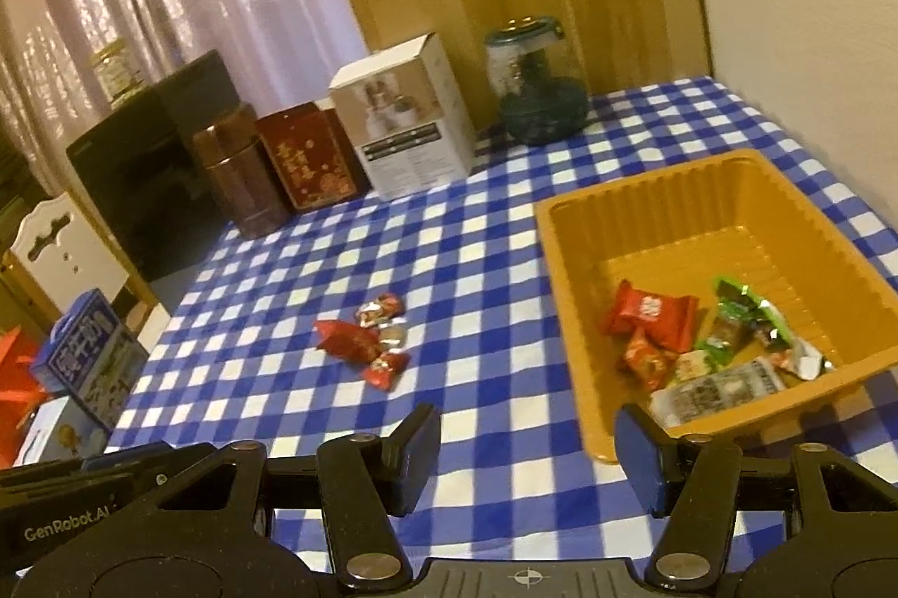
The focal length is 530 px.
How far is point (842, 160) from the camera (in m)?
0.474
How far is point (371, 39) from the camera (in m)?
0.694
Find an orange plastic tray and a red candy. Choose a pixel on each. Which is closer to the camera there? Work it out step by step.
Orange plastic tray: at (671, 228), depth ≈ 47.2 cm
Red candy: at (667, 320), depth ≈ 37.8 cm
Depths: 37.8 < 47.2
Closer: red candy
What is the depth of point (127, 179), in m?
0.838
